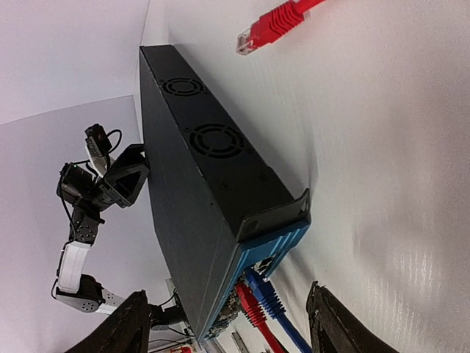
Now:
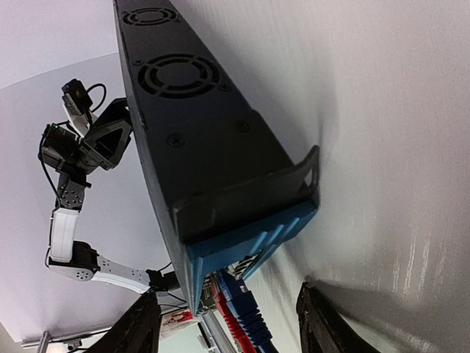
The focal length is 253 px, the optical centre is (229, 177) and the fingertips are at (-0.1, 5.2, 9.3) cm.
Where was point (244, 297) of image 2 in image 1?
[266, 284]
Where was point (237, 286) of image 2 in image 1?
[260, 278]
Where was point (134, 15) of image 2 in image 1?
[170, 84]
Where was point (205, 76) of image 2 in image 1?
[235, 142]
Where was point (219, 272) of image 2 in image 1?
[248, 269]
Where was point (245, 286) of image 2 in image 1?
[266, 279]
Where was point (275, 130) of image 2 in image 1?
[282, 179]
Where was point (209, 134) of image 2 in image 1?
[245, 182]
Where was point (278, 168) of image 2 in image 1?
[286, 201]
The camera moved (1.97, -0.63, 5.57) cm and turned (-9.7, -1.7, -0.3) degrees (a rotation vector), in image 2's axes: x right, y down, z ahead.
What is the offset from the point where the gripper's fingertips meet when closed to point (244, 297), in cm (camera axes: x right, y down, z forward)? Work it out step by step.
In image 1: (266, 284)
Lens distortion: large, but it mostly cancels out here
Without the rotation = (266, 284) rotated by (9.7, 1.7, 0.3) degrees = (271, 237)
Shift in y = 237 − 297 = -60 px
Pixels from centre = 237 − 177 = 60 px
Depth = (focal length × move down − pixels from centre × move ahead) / shift = (253 × (-0.63) − 60 × 5.57) / (-60) = (-159.39 − 334.2) / (-60) = -493.59 / (-60) = 8.2 cm
Right of the camera ≈ 0.5 cm
Down from the camera ≈ 4.2 cm
Offset = (right, down, depth) − fingertips = (0.5, 4.2, 8.2) − (-0.1, 5.2, 9.3) = (0.6, -1.0, -1.1) cm
Between the fingers? maybe
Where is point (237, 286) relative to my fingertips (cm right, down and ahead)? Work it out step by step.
In image 1: (260, 278)
Lens distortion: small
Without the rotation = (260, 278) rotated by (9.7, 1.7, 0.3) degrees = (266, 232)
Shift in y = 232 − 286 = -54 px
Pixels from centre = 232 − 177 = 55 px
Depth = (focal length × move down − pixels from centre × move ahead) / shift = (253 × (-0.63) − 55 × 5.57) / (-54) = (-159.39 − 306.35) / (-54) = -465.74 / (-54) = 8.6 cm
Right of the camera ≈ 0.3 cm
Down from the camera ≈ 4.0 cm
Offset = (right, down, depth) − fingertips = (0.3, 4.0, 8.6) − (-0.1, 5.2, 9.3) = (0.4, -1.2, -0.7) cm
Between the fingers? maybe
